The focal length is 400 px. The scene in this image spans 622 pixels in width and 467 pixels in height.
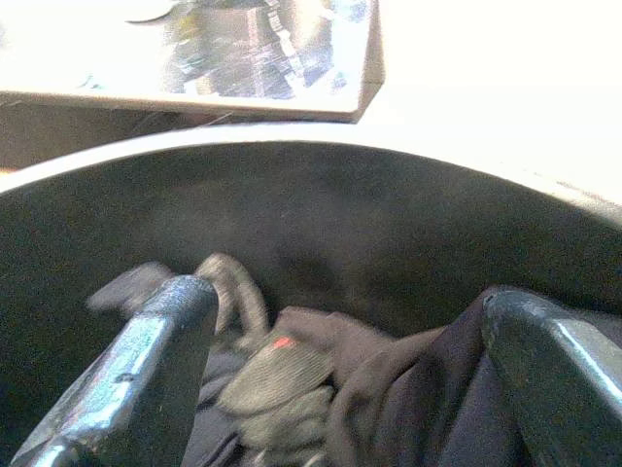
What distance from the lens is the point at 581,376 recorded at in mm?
63

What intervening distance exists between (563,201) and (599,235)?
0.045 ft

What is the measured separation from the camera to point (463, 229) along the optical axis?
0.14 metres

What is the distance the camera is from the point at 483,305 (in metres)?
0.09

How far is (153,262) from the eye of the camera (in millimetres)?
174

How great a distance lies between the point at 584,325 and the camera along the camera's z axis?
2.84 inches

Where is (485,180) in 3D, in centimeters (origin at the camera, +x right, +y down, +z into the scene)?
(5.5, -1.7, 12.7)

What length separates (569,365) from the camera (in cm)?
6.5

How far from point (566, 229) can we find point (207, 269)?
0.14 metres

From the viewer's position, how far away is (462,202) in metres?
0.14

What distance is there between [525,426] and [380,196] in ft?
0.29

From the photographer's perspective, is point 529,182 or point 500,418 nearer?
point 500,418

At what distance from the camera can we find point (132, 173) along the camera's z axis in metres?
0.14

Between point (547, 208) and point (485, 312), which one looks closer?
point (485, 312)

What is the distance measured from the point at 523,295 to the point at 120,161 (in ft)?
0.43

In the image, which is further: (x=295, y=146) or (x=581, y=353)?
(x=295, y=146)

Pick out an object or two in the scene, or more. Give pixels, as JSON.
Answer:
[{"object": "clothes", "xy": [322, 388]}]

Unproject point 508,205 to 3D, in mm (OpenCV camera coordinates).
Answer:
(63, -9, 127)
